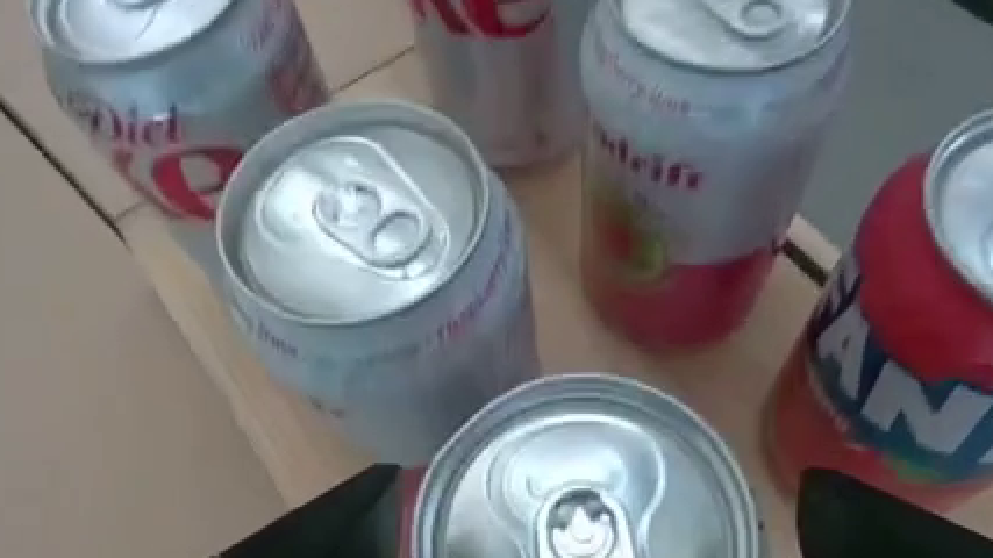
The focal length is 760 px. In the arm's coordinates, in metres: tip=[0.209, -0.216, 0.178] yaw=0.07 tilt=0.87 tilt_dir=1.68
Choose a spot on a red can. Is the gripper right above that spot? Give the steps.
Red can: pixel (584, 542)
Where the gripper would land: (606, 527)
Offset right in the image: about -0.004 m
Offset up in the image: about -0.003 m
Image right, in the arm's axes = (cos(yaw), sin(yaw)) = (cos(0.07), sin(0.07)) = (0.998, 0.070)
Image up, in the arm's axes = (-sin(yaw), cos(yaw)) = (-0.070, 0.998)
Move = offset right * image right + offset up * image up = -0.004 * (0.998, 0.070) + (-0.003) * (-0.070, 0.998) = (-0.004, -0.003) m
New position = tip + move = (0.209, -0.216) + (-0.004, -0.003) = (0.205, -0.219) m
Length of the move = sqrt((-0.004)^2 + (-0.003)^2) = 0.005 m
Lined up (within 0.02 m)? 0.005 < 0.02, so yes
